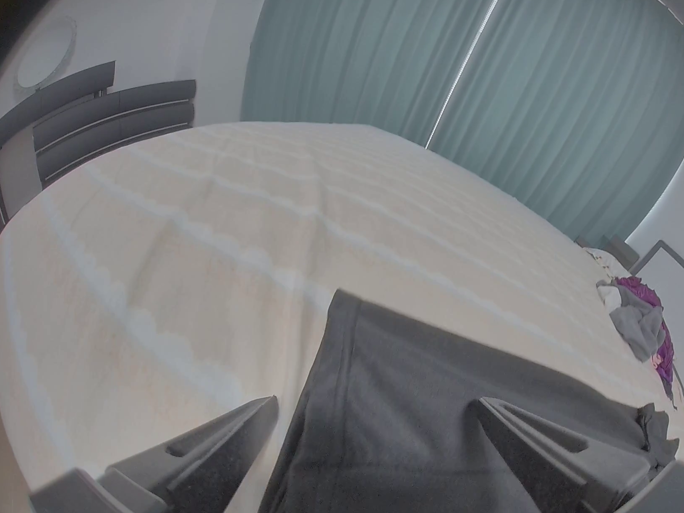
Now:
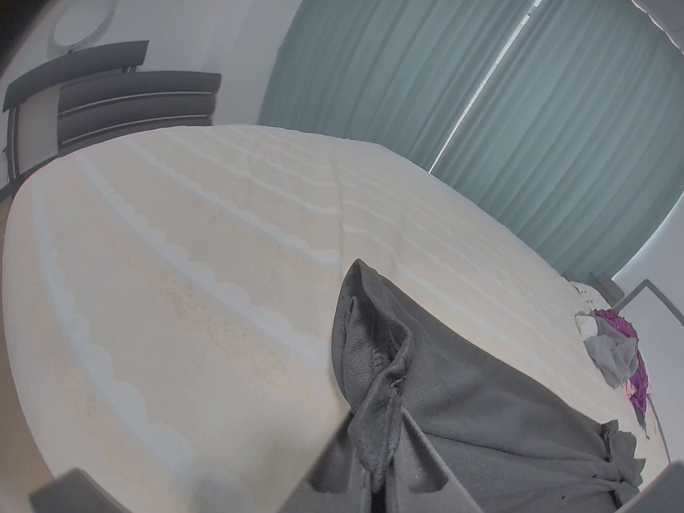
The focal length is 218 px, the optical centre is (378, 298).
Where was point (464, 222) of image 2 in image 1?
[471, 196]
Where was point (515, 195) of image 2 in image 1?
[519, 162]
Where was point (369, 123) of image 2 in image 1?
[355, 105]
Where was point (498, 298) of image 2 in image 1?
[523, 282]
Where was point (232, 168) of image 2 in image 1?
[192, 173]
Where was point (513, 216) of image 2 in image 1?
[518, 184]
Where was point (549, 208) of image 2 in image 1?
[555, 173]
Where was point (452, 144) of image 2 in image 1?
[445, 116]
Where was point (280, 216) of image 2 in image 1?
[243, 220]
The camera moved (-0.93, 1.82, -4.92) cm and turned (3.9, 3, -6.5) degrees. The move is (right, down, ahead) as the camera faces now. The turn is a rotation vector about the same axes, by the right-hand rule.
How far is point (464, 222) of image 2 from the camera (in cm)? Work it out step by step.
Same point in image 1: (471, 196)
Lens distortion: too large to triangulate
Estimated depth ≈ 57.0 cm
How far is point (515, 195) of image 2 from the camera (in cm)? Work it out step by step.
Same point in image 1: (519, 162)
Lens distortion: too large to triangulate
Estimated depth ≈ 125.6 cm
